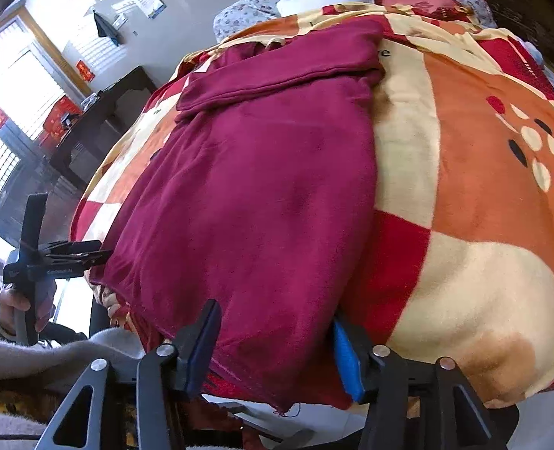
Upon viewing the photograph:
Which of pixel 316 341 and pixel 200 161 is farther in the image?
pixel 200 161

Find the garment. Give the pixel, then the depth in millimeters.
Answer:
(259, 193), 195 millimeters

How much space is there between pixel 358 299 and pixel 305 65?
30.5 cm

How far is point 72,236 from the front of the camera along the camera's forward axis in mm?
356

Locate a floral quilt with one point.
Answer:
[270,5]

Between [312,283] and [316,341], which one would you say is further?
[312,283]

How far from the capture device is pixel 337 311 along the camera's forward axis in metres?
0.11

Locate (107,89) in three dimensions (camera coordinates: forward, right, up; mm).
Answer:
(1288, -1318, 1118)

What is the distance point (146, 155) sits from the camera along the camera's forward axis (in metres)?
0.41

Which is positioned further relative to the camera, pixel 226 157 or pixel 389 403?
pixel 226 157

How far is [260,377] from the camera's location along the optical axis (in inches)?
3.98

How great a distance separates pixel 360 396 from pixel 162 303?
163 millimetres

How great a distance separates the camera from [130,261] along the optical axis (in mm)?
217

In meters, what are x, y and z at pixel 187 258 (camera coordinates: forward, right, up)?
(0.187, -0.075, -0.028)

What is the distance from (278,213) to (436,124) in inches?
7.02

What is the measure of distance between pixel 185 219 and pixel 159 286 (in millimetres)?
68

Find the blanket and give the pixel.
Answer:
(485,208)

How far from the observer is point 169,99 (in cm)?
51.8

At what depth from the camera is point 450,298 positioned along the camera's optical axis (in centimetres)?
10.3

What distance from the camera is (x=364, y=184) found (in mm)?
155

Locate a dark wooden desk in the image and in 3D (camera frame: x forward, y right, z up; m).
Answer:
(94, 124), at (1.199, -1.278, 0.752)
